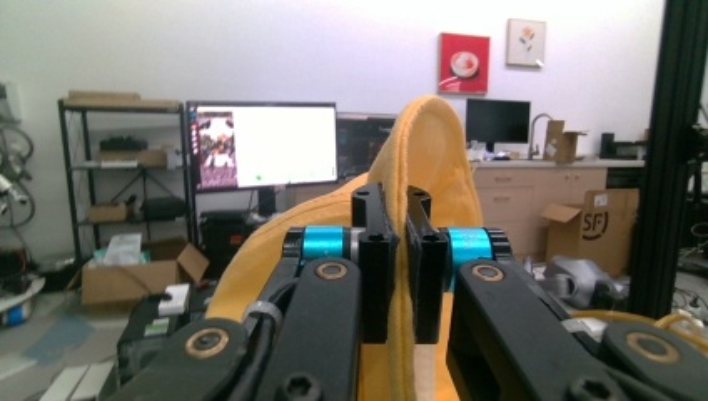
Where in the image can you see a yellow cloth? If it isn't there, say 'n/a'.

401,276

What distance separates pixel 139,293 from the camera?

I'd estimate 206 centimetres.

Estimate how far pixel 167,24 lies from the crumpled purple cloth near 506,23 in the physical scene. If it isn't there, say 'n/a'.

n/a

